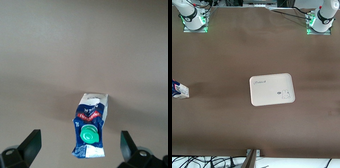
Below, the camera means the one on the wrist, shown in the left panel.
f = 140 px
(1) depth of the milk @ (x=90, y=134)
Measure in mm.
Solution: About 238 mm.
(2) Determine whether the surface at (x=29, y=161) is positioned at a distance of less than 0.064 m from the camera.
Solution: No.
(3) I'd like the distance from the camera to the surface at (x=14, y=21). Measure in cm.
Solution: About 42.2 cm.
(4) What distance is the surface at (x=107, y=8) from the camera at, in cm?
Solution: About 36.8 cm.
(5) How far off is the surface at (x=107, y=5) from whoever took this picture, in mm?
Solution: About 367 mm.
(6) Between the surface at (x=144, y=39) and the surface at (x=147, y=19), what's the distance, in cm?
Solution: About 5.4 cm.
